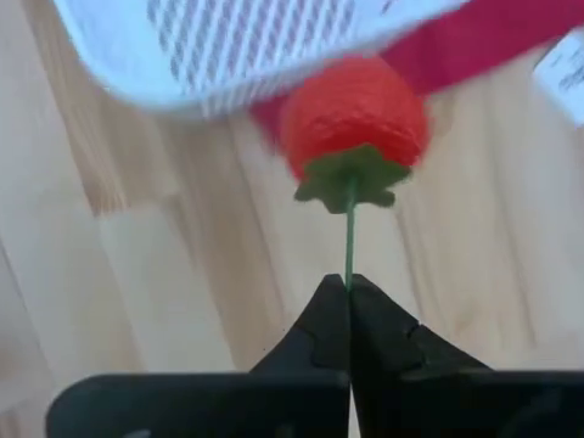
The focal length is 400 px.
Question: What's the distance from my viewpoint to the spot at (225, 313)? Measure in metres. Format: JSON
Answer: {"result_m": 0.219}

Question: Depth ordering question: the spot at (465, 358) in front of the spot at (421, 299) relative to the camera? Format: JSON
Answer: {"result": true}

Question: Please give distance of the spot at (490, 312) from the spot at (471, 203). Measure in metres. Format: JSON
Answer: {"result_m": 0.071}

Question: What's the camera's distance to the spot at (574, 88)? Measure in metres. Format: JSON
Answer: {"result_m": 0.250}

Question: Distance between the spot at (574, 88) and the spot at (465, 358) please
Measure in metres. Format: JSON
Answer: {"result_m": 0.267}

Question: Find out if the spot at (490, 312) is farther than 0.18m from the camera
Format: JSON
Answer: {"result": true}

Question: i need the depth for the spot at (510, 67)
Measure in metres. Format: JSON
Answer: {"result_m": 0.241}

